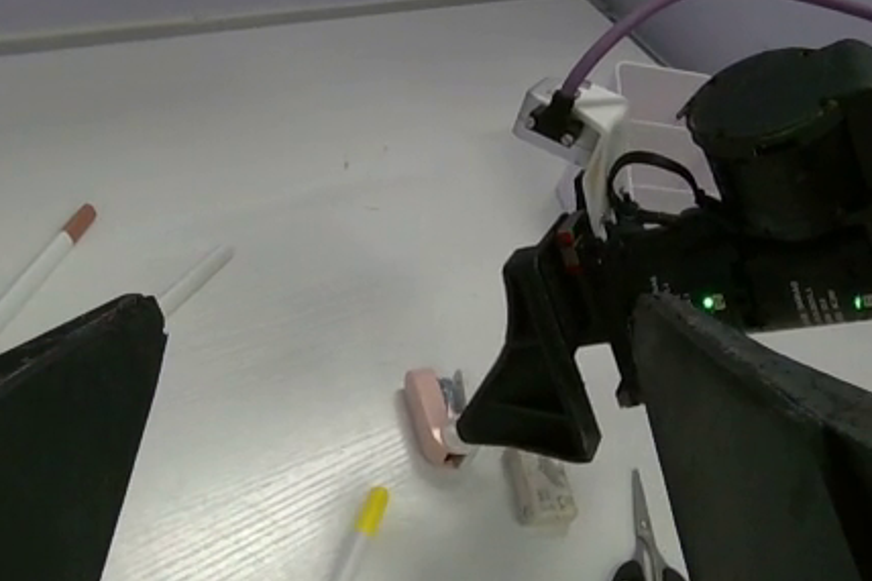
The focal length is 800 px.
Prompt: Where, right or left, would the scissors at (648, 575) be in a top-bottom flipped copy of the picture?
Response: right

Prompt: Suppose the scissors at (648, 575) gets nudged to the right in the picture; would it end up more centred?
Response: no

